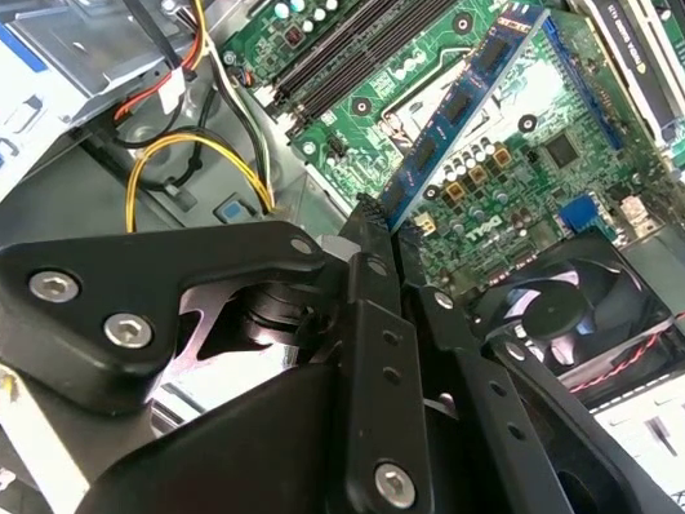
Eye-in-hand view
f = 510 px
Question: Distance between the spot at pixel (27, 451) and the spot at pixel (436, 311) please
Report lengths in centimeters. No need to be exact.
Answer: about 8 centimeters

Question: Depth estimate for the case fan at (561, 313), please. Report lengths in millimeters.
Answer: about 275 millimeters

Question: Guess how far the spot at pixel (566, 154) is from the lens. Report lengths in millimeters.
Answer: about 333 millimeters

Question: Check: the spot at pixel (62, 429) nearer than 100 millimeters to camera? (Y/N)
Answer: Y

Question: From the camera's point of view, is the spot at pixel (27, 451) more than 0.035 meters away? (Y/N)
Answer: Y

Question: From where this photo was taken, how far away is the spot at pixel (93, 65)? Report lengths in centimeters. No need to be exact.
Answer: about 19 centimeters

